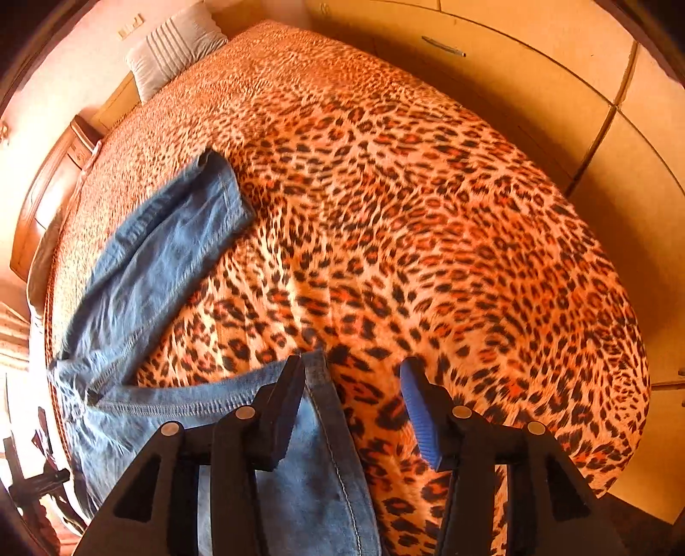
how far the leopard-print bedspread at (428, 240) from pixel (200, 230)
201 millimetres
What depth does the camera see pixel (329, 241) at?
190 millimetres
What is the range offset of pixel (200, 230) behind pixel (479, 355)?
75 millimetres
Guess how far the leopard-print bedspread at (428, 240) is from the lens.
173 millimetres
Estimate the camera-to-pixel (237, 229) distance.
202 millimetres
